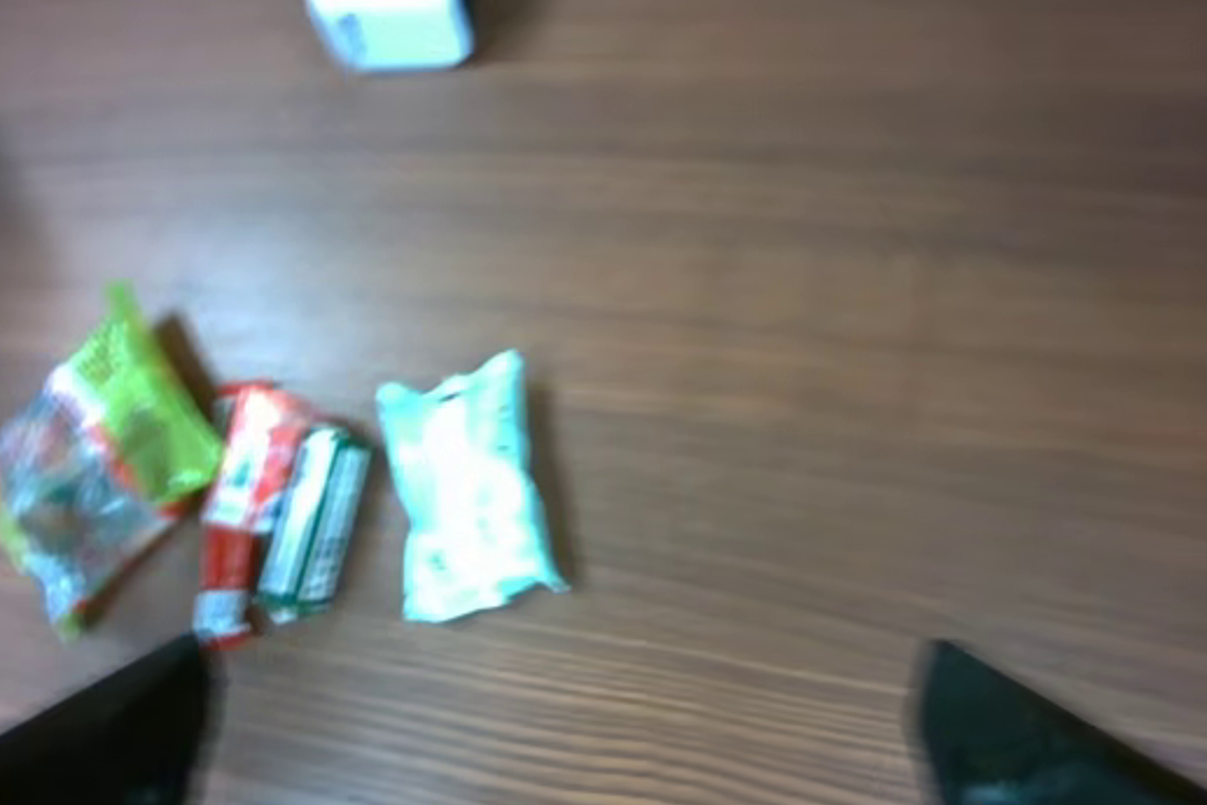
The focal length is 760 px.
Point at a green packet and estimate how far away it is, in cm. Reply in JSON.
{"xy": [87, 472], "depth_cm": 44.5}
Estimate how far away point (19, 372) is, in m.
0.50
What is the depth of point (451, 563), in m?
0.39
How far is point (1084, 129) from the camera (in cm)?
39.9
